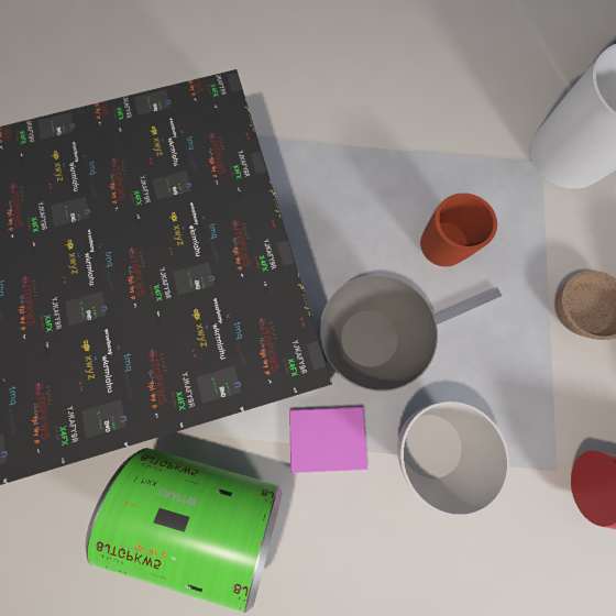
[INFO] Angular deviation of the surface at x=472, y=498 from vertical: 9°
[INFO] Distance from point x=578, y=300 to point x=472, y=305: 9 cm
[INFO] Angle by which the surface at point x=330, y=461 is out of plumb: 90°
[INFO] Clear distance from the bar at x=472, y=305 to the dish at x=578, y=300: 5 cm
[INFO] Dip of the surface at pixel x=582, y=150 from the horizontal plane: 88°
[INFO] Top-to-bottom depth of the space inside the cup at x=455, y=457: 5 cm
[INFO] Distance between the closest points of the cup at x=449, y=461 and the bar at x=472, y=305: 7 cm
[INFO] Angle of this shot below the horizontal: 77°
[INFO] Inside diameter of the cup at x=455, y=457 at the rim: 7 cm
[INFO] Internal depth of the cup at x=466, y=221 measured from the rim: 4 cm
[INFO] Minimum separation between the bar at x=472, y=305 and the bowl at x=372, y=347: 2 cm
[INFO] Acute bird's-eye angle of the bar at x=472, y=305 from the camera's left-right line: 23°
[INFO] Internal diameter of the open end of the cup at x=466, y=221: 4 cm
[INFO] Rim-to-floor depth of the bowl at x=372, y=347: 4 cm
